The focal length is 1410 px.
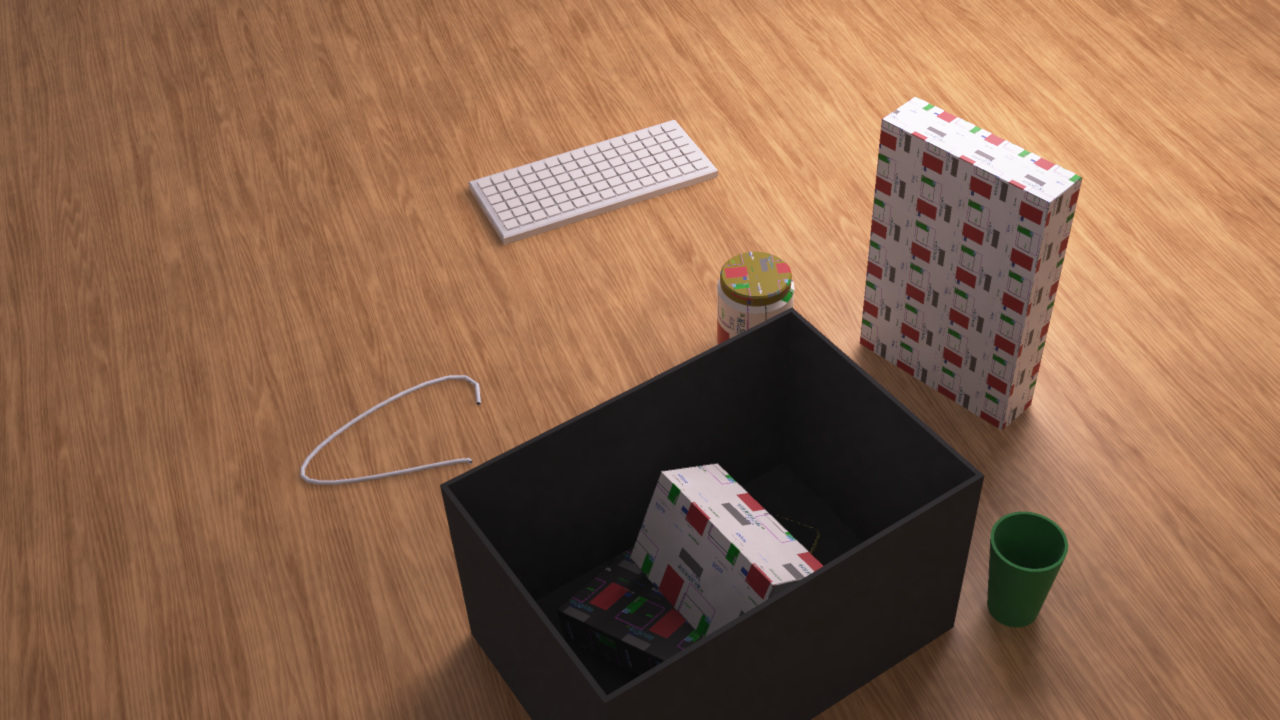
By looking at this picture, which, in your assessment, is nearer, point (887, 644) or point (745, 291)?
point (887, 644)

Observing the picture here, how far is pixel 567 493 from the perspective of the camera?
4.267ft

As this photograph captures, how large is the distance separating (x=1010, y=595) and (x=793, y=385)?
28.7 cm

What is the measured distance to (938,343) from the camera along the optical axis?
4.964 feet

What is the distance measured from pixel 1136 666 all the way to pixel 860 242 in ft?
2.119

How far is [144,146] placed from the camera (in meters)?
1.950

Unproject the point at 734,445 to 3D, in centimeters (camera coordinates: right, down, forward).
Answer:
(9.5, 8.6, 141.4)

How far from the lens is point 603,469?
1.311 metres

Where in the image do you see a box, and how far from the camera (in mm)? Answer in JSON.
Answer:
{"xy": [964, 258], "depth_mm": 1415}

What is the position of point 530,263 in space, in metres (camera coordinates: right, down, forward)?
(-0.135, -0.119, 1.740)

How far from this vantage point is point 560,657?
1095 mm

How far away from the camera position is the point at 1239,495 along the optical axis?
1437 millimetres

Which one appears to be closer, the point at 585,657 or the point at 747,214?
the point at 585,657

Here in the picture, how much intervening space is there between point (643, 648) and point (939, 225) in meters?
0.522

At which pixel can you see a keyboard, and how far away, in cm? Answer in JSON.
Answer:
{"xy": [590, 181], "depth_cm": 183.1}

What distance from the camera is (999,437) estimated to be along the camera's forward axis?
4.940 feet

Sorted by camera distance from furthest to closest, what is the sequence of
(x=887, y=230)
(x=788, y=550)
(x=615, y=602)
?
(x=887, y=230), (x=615, y=602), (x=788, y=550)

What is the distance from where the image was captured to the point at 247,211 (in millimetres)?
1836

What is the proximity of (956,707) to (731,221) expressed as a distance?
0.727 metres
